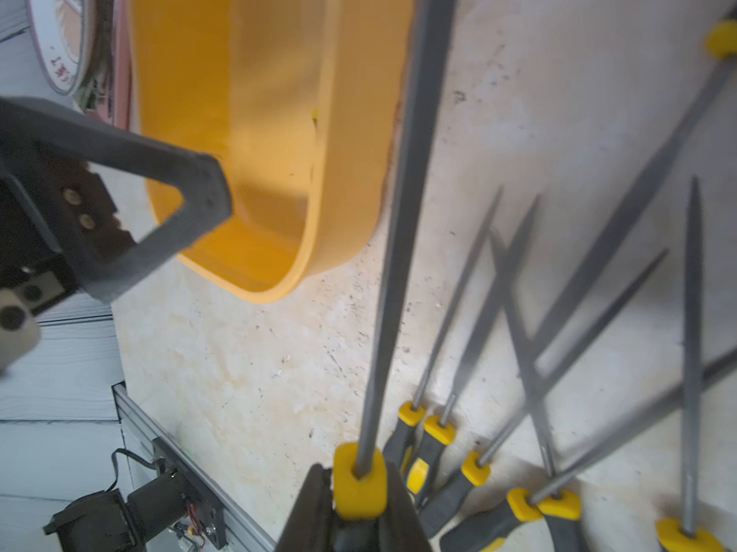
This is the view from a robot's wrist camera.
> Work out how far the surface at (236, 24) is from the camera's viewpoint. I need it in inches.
8.5 in
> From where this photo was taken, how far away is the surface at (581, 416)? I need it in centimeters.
13.5 cm
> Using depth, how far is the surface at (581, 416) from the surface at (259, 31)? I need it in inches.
10.9 in
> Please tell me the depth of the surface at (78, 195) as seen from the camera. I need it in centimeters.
10.1 cm
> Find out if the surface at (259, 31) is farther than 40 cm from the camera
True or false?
false
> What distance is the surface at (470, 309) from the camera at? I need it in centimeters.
15.6 cm
